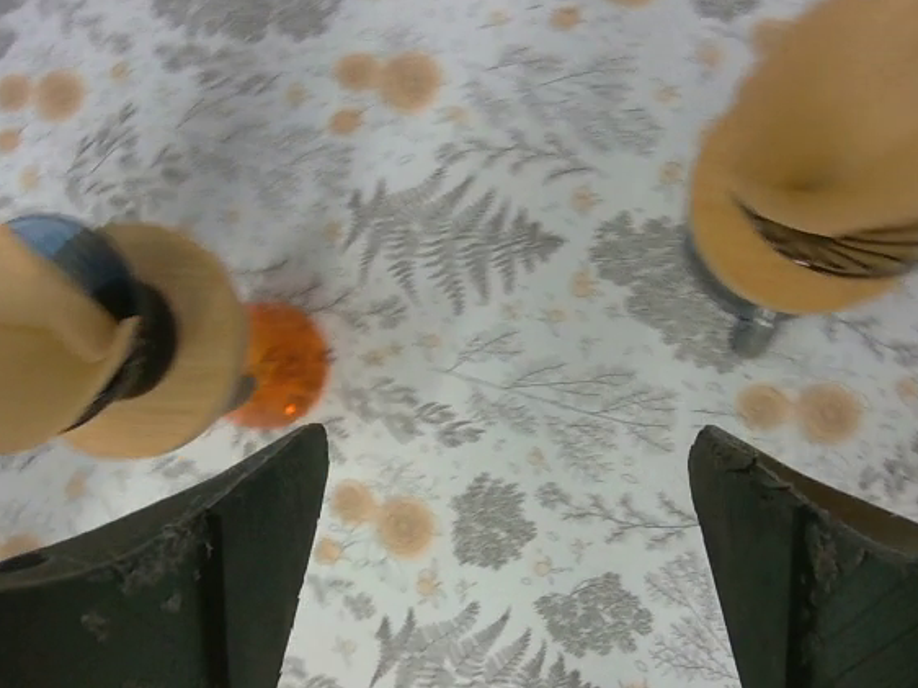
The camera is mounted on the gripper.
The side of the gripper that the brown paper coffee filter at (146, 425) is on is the left.
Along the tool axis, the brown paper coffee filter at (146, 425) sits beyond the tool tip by 9.6 cm.
